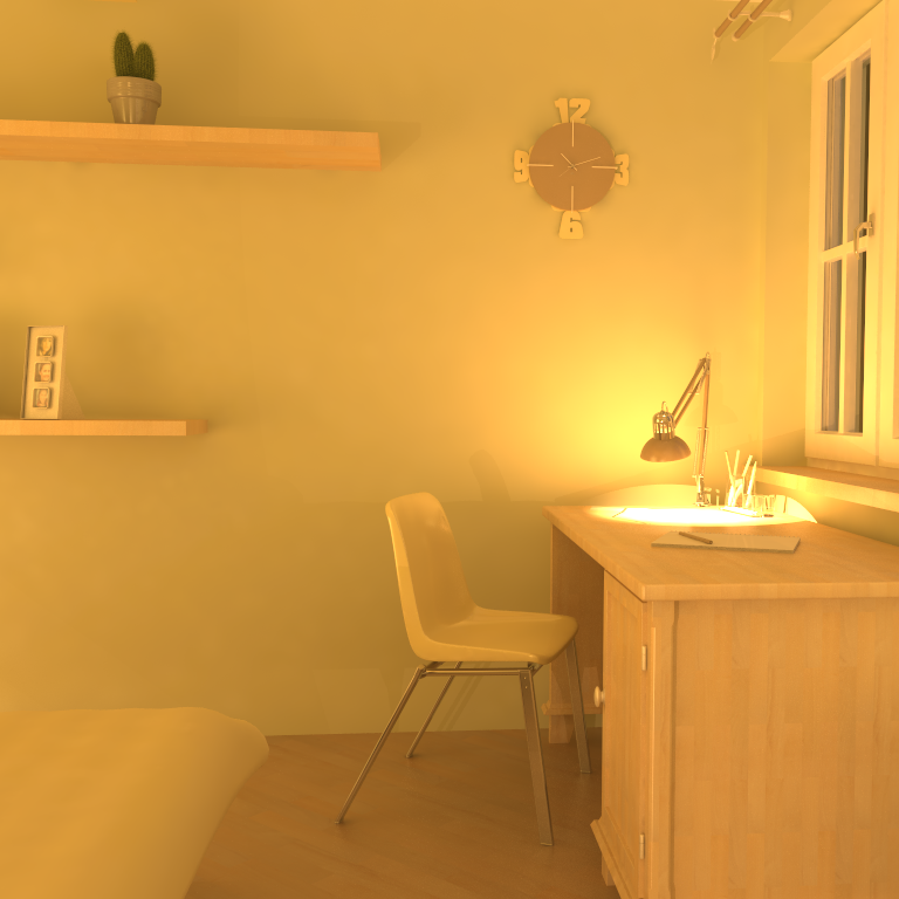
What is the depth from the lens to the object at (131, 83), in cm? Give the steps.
Edges: (124, 32), (124, 123)
Physical size across the line of sight ~ 25.6 cm
Apparent size = 123 - 32 = 91 px
Focal length ~ 1040 px
Depth = focal length * physical size / apparent size = 1040 * 25.6 / 91 = 292.6 cm
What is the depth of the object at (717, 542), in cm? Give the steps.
Edges: (658, 538), (797, 544)
Physical size across the line of sight ~ 31.1 cm
Apparent size = sqrt((797 - 658)**2 + (544 - 538)**2) = 139 px
Depth = focal length * physical size / apparent size = 1040 * 31.1 / 139 = 232.7 cm
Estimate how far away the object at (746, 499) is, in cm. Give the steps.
Edges: (719, 508), (782, 508)
Physical size across the line of sight ~ 18.1 cm
Apparent size = 782 - 719 = 63 px
Depth = focal length * physical size / apparent size = 1040 * 18.1 / 63 = 298.8 cm
